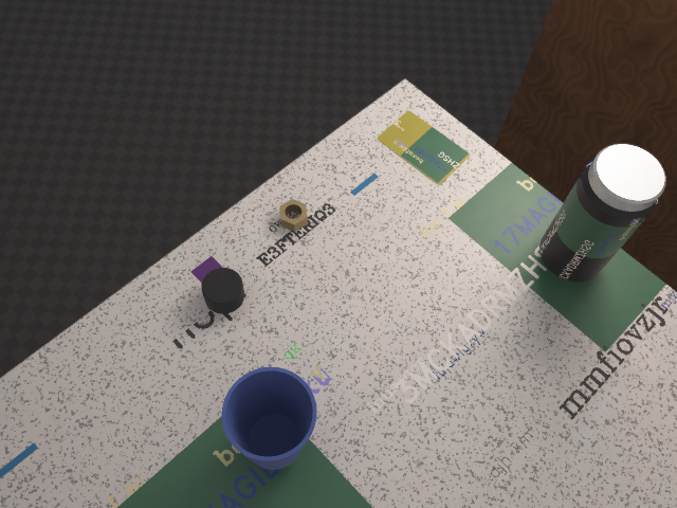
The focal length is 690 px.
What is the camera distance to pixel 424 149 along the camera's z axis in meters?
0.72

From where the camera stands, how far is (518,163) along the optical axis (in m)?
1.25

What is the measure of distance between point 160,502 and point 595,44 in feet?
2.70

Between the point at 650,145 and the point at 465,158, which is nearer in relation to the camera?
the point at 465,158

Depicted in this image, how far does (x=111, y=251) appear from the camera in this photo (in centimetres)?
150.4

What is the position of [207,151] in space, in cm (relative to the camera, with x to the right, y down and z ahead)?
(-31.3, -24.4, 164.2)

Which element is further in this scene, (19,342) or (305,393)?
(19,342)

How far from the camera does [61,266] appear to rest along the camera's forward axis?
1.48 metres

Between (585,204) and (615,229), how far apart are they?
31mm

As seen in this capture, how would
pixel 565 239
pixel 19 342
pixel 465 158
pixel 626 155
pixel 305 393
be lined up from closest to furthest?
pixel 305 393, pixel 626 155, pixel 565 239, pixel 465 158, pixel 19 342

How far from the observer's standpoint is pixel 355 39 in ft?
6.03

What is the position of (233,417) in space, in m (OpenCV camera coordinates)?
(-0.079, 0.123, 0.517)

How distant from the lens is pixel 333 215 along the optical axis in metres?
0.68

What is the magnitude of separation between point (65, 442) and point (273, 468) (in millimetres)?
175

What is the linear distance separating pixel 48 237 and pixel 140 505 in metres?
1.11

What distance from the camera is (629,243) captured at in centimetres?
116.6

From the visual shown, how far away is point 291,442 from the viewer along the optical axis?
568 mm

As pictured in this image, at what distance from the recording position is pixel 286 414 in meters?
0.57

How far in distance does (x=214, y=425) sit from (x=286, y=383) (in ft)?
0.31

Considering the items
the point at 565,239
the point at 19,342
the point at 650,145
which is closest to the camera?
the point at 565,239

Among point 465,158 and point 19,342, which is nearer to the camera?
point 465,158

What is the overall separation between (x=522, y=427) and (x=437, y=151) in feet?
0.96

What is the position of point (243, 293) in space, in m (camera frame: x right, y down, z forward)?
(-0.086, 0.036, 0.625)
